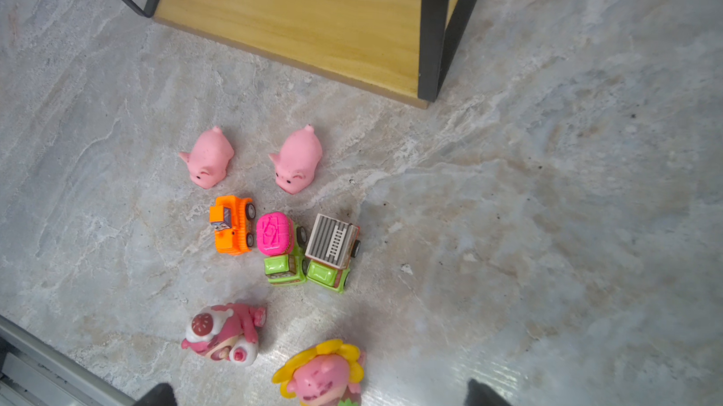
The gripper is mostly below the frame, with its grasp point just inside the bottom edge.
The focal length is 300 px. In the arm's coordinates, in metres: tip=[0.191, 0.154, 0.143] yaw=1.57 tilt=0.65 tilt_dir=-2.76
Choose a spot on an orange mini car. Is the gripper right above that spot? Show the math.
Orange mini car: pixel (232, 211)
Going straight down, the gripper lands at: (369, 325)
Error right in the image ≈ -0.102 m
Error up in the image ≈ 0.082 m
Image right, in the arm's axes = (cos(yaw), sin(yaw)) = (cos(1.57), sin(1.57)) = (0.001, 1.000)
Image up, in the arm's axes = (-sin(yaw), cos(yaw)) = (-1.000, 0.001)
Move = error right · image right + error up · image up = -0.102 · (0.001, 1.000) + 0.082 · (-1.000, 0.001) = (-0.082, -0.102) m
Target = tip + move = (0.191, 0.154) + (-0.082, -0.102) = (0.109, 0.052) m
Length of the move = √((-0.082)² + (-0.102)²) = 0.131 m
Lined up (within 0.02 m)? 0.131 ≥ 0.02, so no
